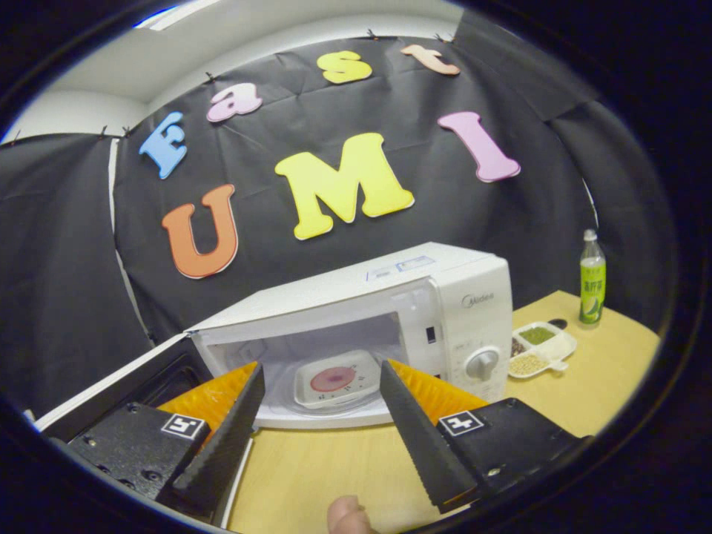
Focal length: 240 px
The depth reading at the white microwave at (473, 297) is 208 mm.
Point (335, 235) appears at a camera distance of 637 mm.
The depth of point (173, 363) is 193 mm.
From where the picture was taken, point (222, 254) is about 624 mm away.
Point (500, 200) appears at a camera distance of 612 mm.
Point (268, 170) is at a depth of 632 mm.
